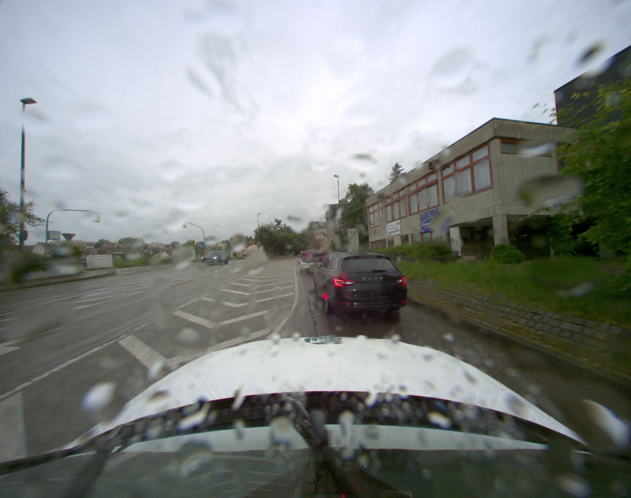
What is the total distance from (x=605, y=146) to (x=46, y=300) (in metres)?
14.4

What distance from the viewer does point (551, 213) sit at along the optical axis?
335cm

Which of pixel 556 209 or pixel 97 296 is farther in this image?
pixel 97 296

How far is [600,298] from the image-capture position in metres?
3.50

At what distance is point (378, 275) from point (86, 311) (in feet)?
26.4

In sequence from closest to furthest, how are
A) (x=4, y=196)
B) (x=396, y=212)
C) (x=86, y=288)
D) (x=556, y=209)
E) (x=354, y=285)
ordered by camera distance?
(x=556, y=209) < (x=354, y=285) < (x=86, y=288) < (x=4, y=196) < (x=396, y=212)

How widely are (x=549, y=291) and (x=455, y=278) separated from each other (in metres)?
2.29

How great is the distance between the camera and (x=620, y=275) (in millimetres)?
3223

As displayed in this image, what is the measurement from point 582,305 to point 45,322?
1048cm

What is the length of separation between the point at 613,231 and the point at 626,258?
54cm

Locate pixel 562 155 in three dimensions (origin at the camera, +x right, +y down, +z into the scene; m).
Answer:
(2.99, -1.13, 2.91)

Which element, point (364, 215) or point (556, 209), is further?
point (364, 215)

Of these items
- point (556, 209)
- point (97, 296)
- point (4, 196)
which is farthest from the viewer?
point (4, 196)

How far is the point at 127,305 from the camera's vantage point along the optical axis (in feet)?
23.5

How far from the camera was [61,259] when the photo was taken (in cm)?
1641

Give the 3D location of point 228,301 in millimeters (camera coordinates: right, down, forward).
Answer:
(-2819, 1636, 7272)

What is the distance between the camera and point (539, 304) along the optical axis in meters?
3.95

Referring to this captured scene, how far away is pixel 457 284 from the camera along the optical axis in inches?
237

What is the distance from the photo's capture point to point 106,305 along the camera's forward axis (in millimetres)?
7209

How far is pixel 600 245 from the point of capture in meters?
3.54

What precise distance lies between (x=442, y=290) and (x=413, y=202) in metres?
14.6

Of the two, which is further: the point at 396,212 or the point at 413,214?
the point at 396,212

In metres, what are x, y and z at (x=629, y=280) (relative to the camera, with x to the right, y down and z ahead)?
(4.02, 0.41, 3.07)
